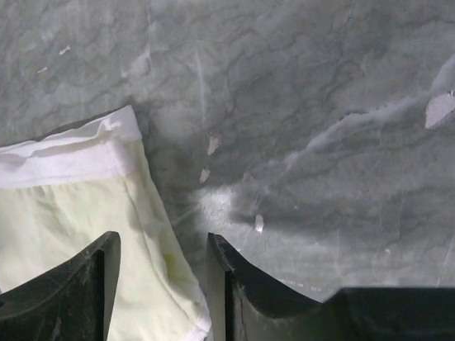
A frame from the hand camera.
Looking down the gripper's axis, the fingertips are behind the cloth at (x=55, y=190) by 42 mm.
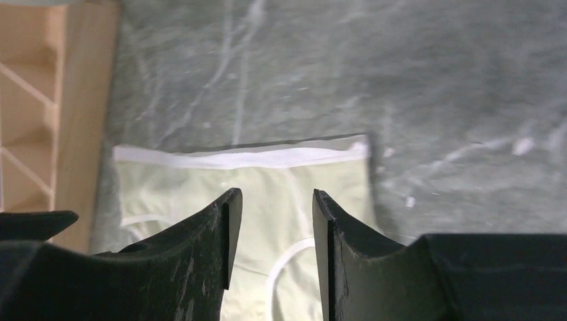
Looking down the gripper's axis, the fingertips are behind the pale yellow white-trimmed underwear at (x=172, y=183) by 100 mm.
